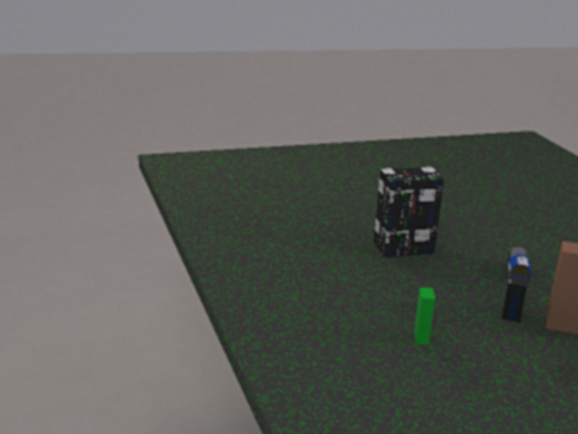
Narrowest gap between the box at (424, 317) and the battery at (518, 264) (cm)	22.2 cm
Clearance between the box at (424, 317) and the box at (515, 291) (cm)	12.4 cm
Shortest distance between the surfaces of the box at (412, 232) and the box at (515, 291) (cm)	18.3 cm
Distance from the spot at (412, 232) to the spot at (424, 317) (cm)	26.2 cm
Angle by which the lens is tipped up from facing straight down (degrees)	66 degrees
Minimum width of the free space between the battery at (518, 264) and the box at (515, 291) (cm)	8.5 cm
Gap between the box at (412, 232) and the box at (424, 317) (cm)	22.4 cm
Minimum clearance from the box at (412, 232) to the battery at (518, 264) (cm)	11.9 cm
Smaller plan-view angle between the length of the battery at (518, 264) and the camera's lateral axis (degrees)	79 degrees
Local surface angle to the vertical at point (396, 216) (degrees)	1 degree
